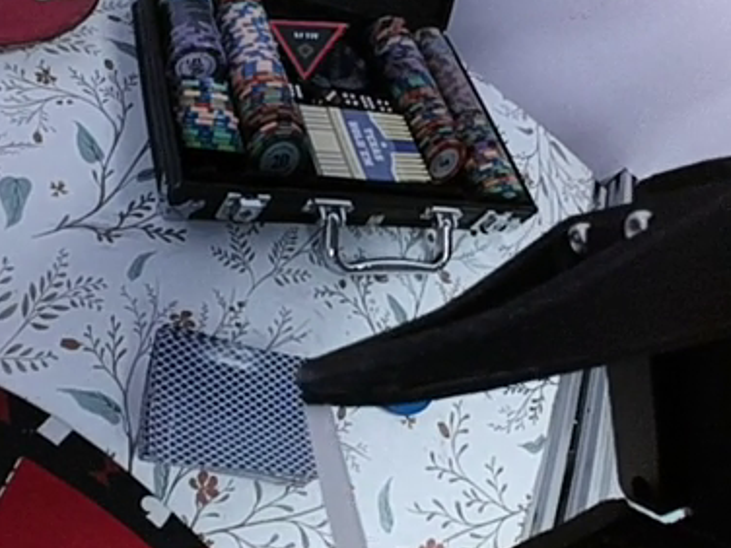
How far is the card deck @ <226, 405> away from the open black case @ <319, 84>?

about 10.8 inches

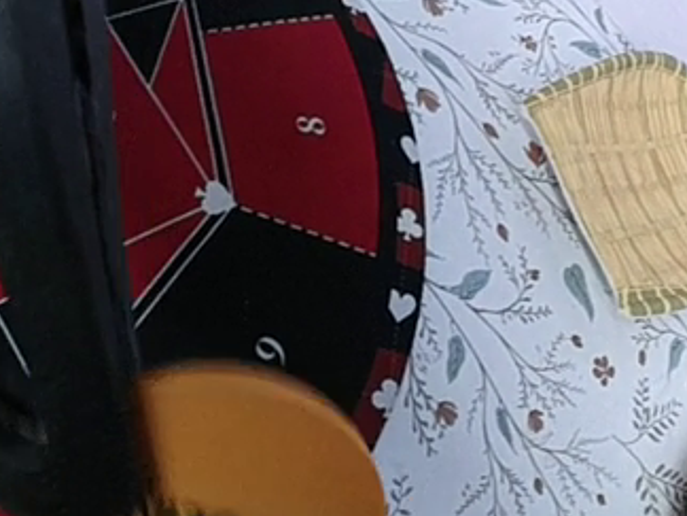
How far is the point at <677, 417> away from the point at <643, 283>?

about 3.5 inches

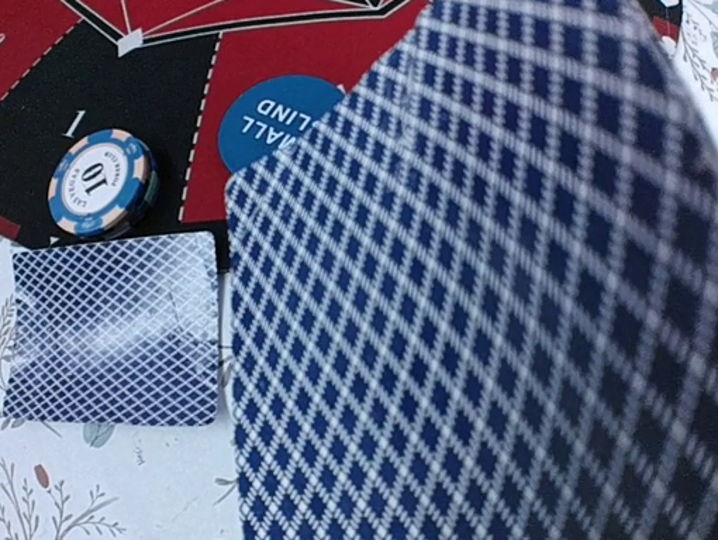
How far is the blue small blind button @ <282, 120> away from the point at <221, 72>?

about 1.6 inches

